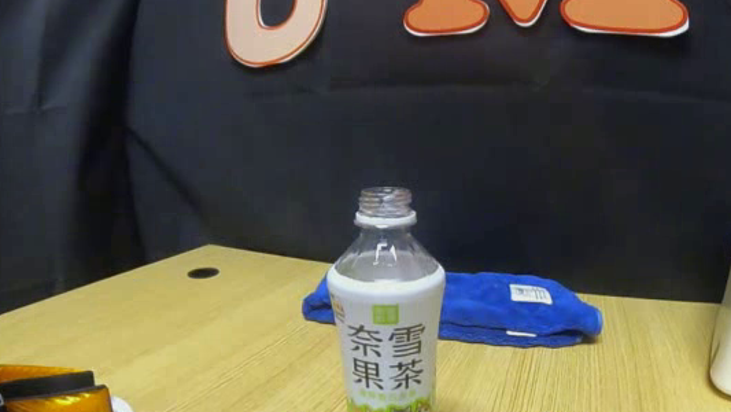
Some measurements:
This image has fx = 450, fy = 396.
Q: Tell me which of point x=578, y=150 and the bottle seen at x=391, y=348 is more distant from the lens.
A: Point x=578, y=150
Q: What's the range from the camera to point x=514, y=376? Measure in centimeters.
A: 33.0 cm
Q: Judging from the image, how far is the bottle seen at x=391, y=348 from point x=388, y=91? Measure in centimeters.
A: 42.4 cm
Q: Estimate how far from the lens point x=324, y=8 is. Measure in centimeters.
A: 56.8 cm
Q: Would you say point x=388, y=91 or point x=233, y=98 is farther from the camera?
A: Point x=233, y=98
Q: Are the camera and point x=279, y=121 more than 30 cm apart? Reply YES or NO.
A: YES
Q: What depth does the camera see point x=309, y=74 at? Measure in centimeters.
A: 60.2 cm
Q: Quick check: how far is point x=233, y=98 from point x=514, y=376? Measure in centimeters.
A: 62.2 cm
